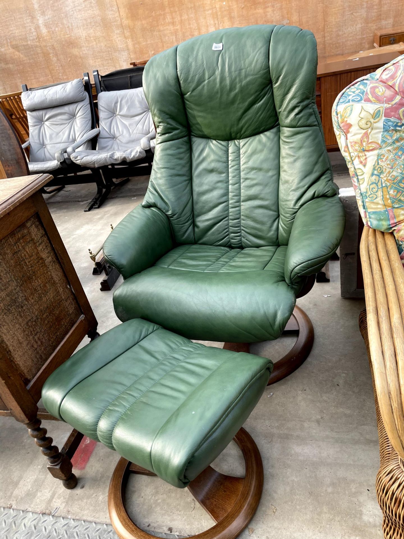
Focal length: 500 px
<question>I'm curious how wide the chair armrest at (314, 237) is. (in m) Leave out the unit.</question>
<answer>0.13</answer>
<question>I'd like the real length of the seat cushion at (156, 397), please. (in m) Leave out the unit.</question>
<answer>0.50</answer>
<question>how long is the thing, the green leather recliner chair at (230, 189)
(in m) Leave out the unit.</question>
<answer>1.00</answer>
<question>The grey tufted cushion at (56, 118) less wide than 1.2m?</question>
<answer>Yes.</answer>
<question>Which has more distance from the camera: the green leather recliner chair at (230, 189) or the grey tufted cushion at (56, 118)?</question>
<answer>grey tufted cushion</answer>
